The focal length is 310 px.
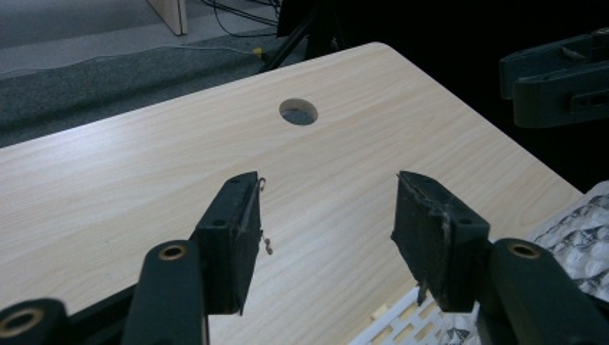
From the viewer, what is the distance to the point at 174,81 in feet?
4.166

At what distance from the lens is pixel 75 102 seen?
1.103 m

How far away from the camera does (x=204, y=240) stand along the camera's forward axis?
0.073 metres

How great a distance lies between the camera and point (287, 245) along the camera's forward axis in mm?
281

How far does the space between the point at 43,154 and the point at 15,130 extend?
3.249ft

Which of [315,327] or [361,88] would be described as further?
[361,88]

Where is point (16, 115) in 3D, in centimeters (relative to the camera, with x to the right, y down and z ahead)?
(-95.1, -18.8, 102.2)

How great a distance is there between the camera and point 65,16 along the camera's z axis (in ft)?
4.519

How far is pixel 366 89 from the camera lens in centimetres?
44.7

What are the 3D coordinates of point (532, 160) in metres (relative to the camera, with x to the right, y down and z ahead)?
(0.310, -0.017, 0.422)

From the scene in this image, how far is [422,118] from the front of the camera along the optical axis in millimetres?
431

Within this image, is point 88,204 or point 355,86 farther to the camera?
point 355,86

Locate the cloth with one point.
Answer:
(573,237)

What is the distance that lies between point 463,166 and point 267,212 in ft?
0.836

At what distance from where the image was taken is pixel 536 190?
38.7 cm

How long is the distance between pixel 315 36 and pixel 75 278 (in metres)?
1.319

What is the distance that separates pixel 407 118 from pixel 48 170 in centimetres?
40.5

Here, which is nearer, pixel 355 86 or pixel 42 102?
pixel 355 86
